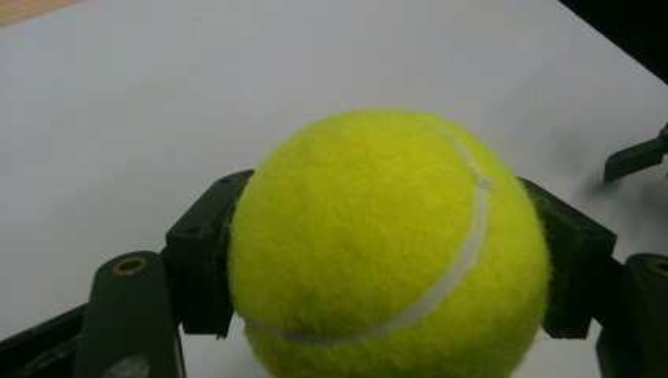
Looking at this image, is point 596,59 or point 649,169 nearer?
point 649,169

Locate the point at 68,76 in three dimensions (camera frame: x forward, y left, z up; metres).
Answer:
(0.216, 0.169, 0.072)

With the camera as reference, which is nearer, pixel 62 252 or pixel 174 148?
pixel 62 252

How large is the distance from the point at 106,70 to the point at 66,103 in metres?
0.033

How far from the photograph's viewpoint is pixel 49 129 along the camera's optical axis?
0.200 m

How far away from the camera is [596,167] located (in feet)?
0.986

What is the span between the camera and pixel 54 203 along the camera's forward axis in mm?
185

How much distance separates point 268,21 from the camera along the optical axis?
0.900 ft

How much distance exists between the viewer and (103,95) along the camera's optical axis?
0.216m

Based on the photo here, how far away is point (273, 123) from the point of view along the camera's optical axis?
0.781 ft

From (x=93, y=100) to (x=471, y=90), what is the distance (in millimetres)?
288

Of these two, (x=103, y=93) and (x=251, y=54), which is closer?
(x=103, y=93)

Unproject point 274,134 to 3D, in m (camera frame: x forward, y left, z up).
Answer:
(0.235, 0.041, 0.038)

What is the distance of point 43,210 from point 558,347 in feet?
1.046

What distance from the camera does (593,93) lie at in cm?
34.1

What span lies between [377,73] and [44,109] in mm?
228

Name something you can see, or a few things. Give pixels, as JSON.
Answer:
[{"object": "yellow-green tennis ball", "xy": [389, 252]}]

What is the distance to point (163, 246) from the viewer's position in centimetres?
18.9
